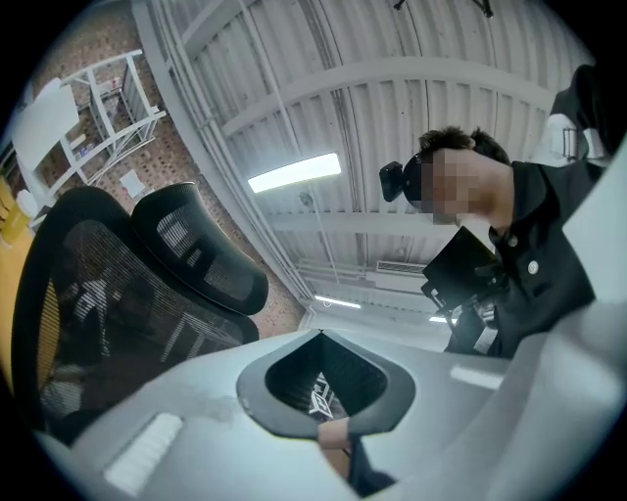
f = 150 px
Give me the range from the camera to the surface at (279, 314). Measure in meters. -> 3.605 m
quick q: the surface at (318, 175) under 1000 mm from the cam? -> No
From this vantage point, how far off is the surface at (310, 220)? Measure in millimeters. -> 2298 mm
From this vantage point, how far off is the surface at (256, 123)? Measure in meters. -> 1.524 m
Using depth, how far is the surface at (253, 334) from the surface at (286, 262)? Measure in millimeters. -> 2811 mm
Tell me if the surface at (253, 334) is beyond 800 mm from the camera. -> No
